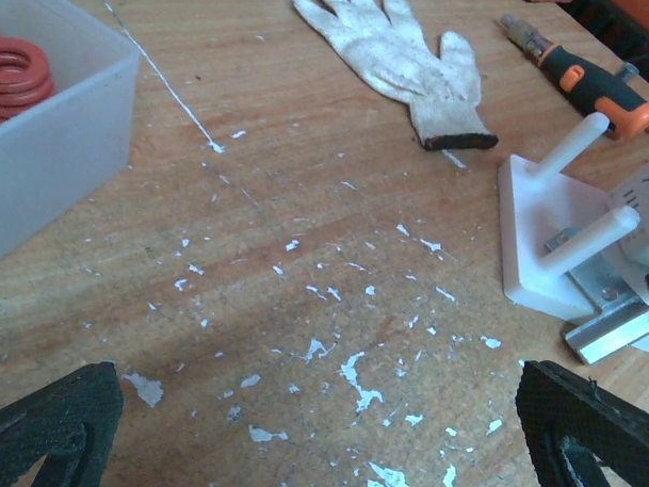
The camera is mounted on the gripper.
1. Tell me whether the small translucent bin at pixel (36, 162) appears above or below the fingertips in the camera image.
In the camera image, the small translucent bin at pixel (36, 162) is above the fingertips.
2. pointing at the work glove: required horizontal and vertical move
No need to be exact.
You'd go 6 cm to the right and 6 cm up.
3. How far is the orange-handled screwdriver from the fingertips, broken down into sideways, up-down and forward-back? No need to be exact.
The fingertips need to go 26 cm to the right, 3 cm up and 34 cm forward.
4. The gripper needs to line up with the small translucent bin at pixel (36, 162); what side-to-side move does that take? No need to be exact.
11 cm to the left to line up with the small translucent bin.
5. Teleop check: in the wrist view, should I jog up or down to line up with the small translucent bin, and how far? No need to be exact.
3 cm up in the wrist view.
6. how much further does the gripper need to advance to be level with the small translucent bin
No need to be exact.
Roughly 8 cm.
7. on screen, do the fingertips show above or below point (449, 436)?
In the picture, the fingertips are above point (449, 436).
